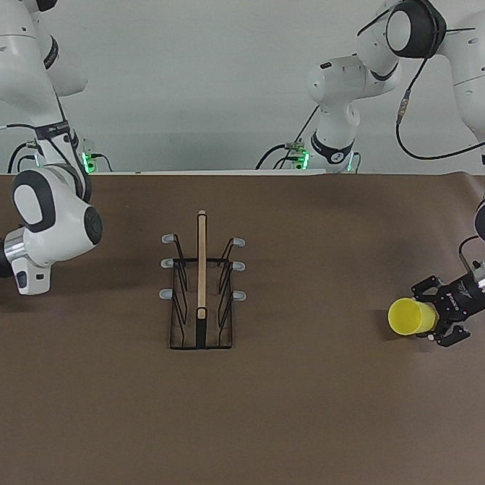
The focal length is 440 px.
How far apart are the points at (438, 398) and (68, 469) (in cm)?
72.7
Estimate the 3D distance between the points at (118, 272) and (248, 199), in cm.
40.6
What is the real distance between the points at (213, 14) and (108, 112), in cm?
56.1
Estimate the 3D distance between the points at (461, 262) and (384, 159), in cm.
110.5
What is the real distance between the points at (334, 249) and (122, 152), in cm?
118.0
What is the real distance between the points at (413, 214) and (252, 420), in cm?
70.4
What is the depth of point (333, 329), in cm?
97.5
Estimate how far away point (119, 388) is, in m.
0.891
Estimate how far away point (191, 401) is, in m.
0.876
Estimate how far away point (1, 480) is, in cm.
78.8
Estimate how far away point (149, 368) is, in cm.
91.8
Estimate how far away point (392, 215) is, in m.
1.169
